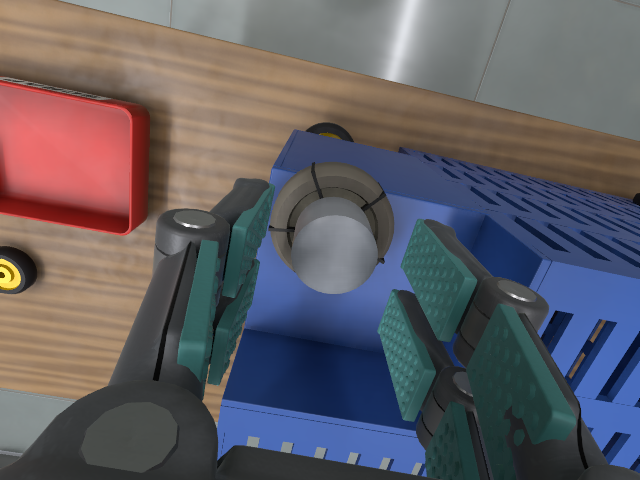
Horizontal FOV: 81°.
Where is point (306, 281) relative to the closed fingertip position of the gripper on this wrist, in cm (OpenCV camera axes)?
(-0.9, 0.2, 2.3)

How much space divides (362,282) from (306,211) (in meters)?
0.04

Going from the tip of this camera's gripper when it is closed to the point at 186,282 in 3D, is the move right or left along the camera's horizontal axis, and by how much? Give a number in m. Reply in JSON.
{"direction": "left", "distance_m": 0.026}

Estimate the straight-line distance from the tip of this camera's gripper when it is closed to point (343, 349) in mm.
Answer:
106

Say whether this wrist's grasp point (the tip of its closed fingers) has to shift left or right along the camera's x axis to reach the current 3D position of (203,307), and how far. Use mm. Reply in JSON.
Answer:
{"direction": "left", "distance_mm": 22}

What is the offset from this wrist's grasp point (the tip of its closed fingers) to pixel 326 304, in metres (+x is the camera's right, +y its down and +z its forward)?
(0.000, 0.022, 0.086)

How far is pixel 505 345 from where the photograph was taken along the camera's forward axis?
7.6 centimetres

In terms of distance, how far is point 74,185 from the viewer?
0.41 metres

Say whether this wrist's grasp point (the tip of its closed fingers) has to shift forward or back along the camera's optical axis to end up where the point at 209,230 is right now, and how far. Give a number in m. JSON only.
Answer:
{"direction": "back", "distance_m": 0.047}

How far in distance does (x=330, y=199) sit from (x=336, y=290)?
0.127 ft

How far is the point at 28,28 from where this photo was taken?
14.18 inches

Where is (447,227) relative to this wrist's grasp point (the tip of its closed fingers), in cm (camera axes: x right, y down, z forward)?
(4.0, -1.9, 0.2)

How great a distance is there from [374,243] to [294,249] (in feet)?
0.10

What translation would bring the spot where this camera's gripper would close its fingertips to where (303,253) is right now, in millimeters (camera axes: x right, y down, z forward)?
(-10, -10, 17)

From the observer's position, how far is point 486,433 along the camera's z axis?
71 millimetres

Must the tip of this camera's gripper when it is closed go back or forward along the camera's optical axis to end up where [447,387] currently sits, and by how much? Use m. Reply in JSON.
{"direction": "back", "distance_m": 0.028}

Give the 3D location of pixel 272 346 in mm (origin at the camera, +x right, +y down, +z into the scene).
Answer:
(-26, 59, 210)

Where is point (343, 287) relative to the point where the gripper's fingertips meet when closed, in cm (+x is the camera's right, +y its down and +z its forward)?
(0.6, 0.4, 2.3)

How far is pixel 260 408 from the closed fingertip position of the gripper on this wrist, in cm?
8.2

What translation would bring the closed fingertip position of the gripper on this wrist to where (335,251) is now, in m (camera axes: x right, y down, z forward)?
(0.002, -0.011, 0.017)
